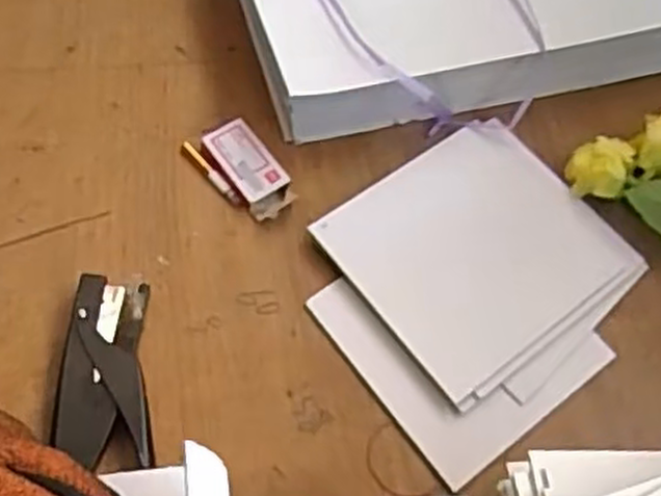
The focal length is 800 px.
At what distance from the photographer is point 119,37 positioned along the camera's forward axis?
0.673 m

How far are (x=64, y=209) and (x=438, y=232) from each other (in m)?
0.281

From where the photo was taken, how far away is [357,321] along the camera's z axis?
581mm

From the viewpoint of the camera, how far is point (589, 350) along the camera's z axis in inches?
23.54

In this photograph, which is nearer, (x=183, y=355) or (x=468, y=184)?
(x=183, y=355)

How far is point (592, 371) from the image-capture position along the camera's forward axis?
1.949 ft

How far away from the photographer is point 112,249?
0.586 metres

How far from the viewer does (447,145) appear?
2.120 feet

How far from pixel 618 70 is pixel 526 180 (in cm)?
13.7

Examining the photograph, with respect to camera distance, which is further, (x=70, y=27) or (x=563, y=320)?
(x=70, y=27)

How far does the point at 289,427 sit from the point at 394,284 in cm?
12.6

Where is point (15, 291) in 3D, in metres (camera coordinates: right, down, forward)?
(-0.226, 0.031, 0.559)

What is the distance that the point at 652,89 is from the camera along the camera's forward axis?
0.731 meters

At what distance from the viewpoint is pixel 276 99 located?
619 mm

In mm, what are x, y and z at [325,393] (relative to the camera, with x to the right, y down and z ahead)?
(-5, 97, 558)

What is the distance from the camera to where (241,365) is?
0.558 meters

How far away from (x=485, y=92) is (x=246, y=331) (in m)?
0.278

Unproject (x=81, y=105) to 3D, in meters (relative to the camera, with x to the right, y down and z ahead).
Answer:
(-0.203, -0.116, 0.630)

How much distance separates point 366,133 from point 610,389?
258mm

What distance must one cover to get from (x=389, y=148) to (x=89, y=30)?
279mm
